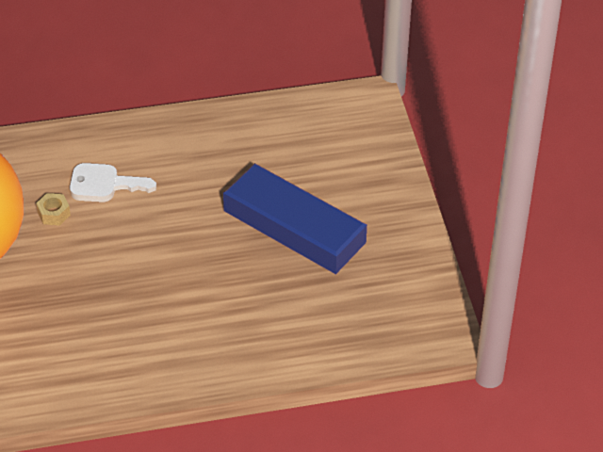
Query: From the camera, how far is pixel (389, 379)? Tell me briefly.
Result: Looks like 76.1 centimetres.
Query: Estimate the true distance between the nut at (50, 203) and the block at (295, 217). Tell me briefly.
Result: My estimate is 11.1 centimetres.
Query: What's the distance to the nut at (50, 203) from the camera position? Tell me briefly.
Result: 81.8 centimetres or so.
